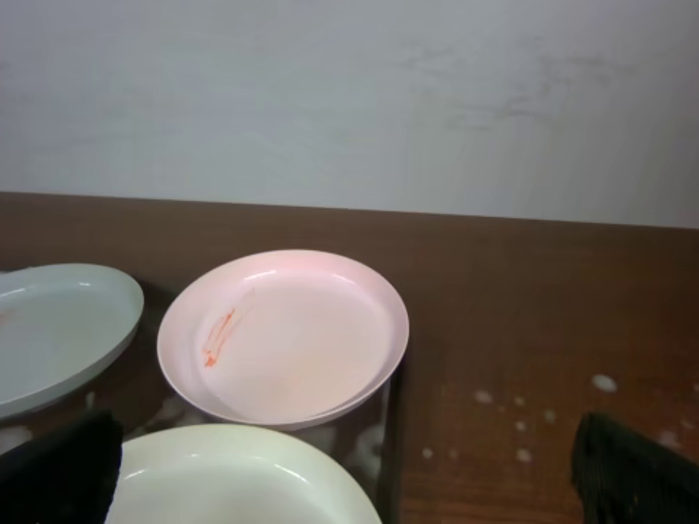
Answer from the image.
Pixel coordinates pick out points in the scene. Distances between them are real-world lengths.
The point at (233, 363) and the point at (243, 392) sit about 3.2 cm from each other.
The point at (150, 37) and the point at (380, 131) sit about 29.7 cm from each other.
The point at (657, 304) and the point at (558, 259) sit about 10.4 cm from each other.
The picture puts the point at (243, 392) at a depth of 33.1 cm.
